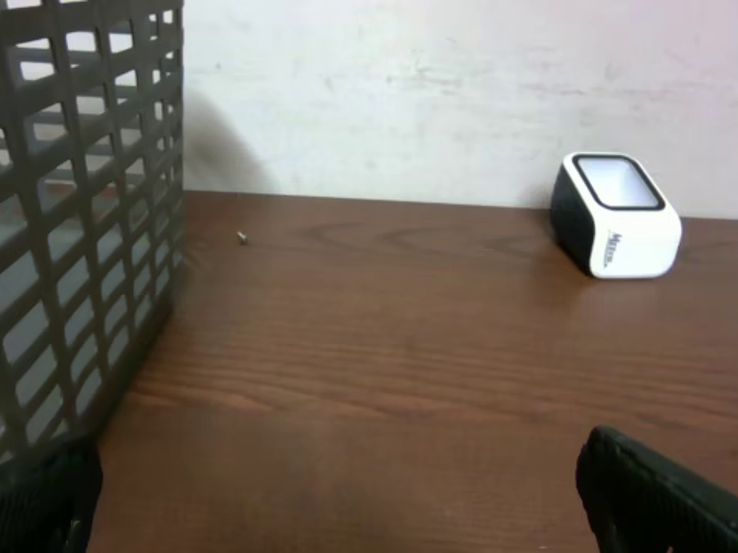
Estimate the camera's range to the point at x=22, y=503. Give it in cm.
7.1 centimetres.
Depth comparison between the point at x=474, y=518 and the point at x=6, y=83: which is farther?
The point at x=474, y=518.
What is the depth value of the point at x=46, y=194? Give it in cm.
19.2 centimetres.
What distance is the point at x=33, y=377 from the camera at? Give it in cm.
19.0 centimetres.
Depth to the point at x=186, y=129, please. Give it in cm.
56.5 centimetres.
